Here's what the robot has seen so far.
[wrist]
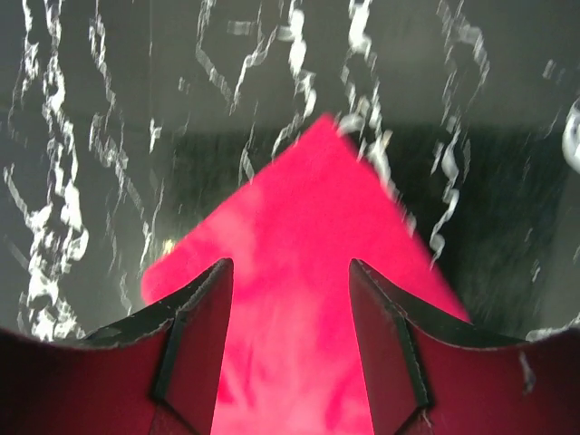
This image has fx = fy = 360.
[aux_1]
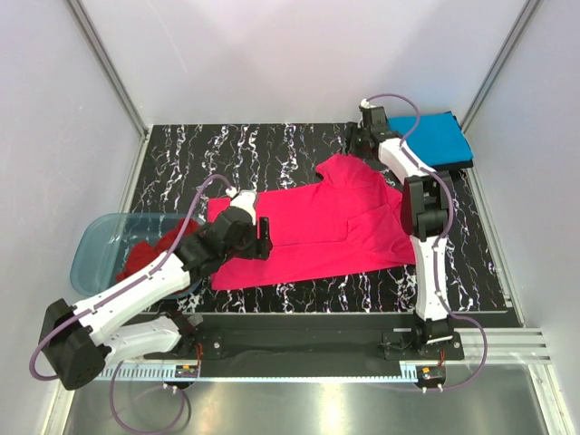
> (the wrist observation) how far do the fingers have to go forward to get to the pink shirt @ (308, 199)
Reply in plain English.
The forward offset of the pink shirt @ (308, 199) from the gripper's fingertips along the approach axis is 5.3 cm.
